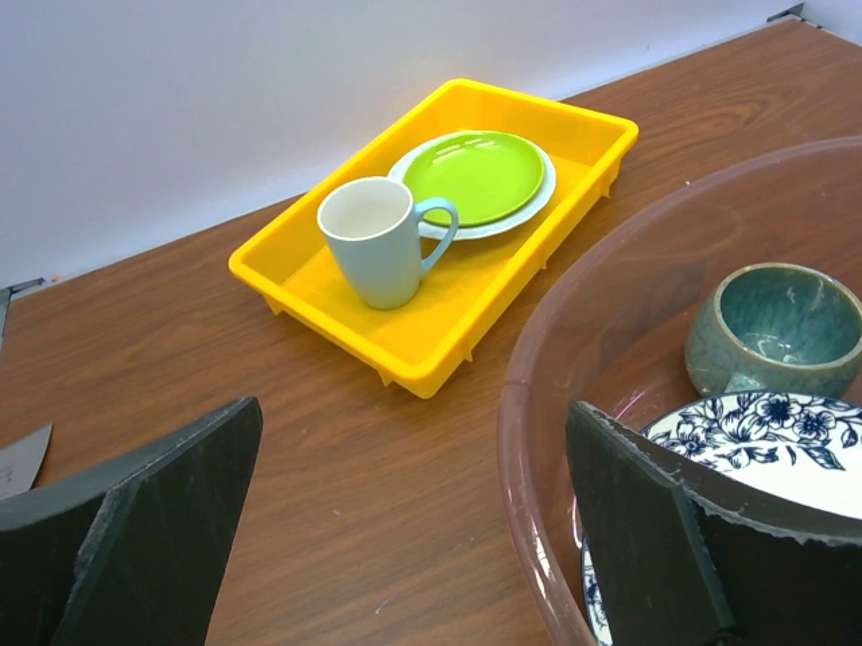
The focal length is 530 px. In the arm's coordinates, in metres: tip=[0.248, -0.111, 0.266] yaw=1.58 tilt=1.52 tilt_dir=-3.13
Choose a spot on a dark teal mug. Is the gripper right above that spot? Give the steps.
Dark teal mug: at (779, 326)
Spot straight below the gripper: (485, 604)
Gap right in the picture ≈ 0.243 m
Gap up in the picture ≈ 0.178 m
Picture right, in the arm's axes = (cos(yaw), sin(yaw)) = (cos(1.58), sin(1.58)) = (-0.009, 1.000)
Picture up, in the arm's axes = (-sin(yaw), cos(yaw)) = (-1.000, -0.009)
Move = gap right × picture right + gap up × picture up = 0.243 × (-0.009, 1.000) + 0.178 × (-1.000, -0.009) = (-0.180, 0.241) m
Target = tip + move = (0.248, -0.111) + (-0.180, 0.241) = (0.068, 0.130) m
Length of the move = √((-0.180)² + 0.241²) = 0.301 m
Lined up (within 0.02 m)? 0.301 ≥ 0.02, so no
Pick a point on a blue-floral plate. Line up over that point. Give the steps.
Blue-floral plate: at (788, 444)
Spot straight below the gripper: (485, 604)
Gap right in the picture ≈ 0.189 m
Gap up in the picture ≈ 0.062 m
Picture right, in the arm's axes = (cos(yaw), sin(yaw)) = (cos(1.58), sin(1.58)) = (-0.009, 1.000)
Picture up, in the arm's axes = (-sin(yaw), cos(yaw)) = (-1.000, -0.009)
Move = gap right × picture right + gap up × picture up = 0.189 × (-0.009, 1.000) + 0.062 × (-1.000, -0.009) = (-0.064, 0.188) m
Target = tip + move = (0.248, -0.111) + (-0.064, 0.188) = (0.184, 0.077) m
Length of the move = √((-0.064)² + 0.188²) = 0.199 m
Lined up before the move (within 0.02 m)? 0.199 ≥ 0.02, so no
